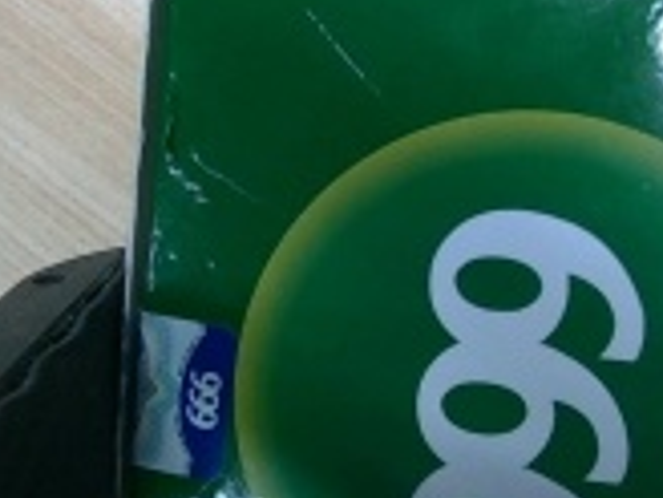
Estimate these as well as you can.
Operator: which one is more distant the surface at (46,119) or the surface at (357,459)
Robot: The surface at (46,119).
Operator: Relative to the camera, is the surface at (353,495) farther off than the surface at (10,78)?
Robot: No.
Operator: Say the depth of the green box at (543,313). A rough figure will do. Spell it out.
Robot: Three inches.
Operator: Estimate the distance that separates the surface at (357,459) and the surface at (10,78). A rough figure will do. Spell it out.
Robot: Five inches.
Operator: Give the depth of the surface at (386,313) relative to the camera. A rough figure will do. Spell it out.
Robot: Three inches.
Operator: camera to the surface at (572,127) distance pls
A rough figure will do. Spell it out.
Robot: Three inches.
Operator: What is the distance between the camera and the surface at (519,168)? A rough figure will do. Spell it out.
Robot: Three inches.
